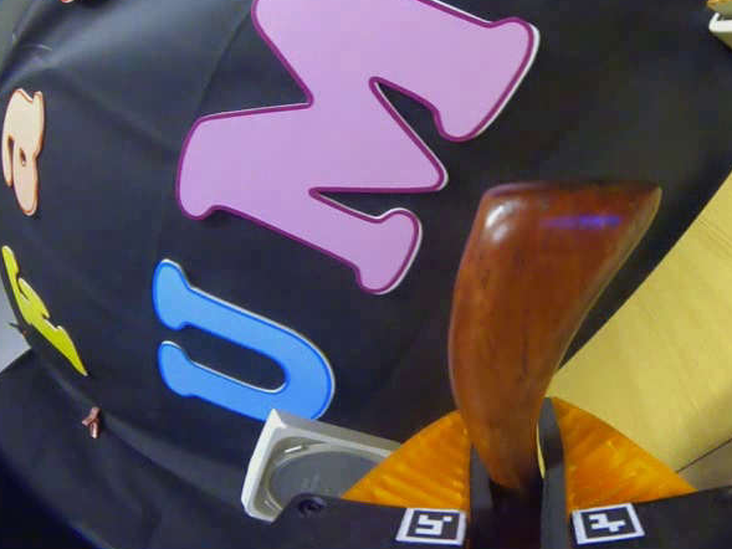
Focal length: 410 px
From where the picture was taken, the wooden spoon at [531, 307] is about 0.068 m away.
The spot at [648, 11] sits 0.253 m from the camera.
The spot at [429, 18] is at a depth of 0.301 m.
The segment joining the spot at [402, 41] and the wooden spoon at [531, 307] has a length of 0.356 m.
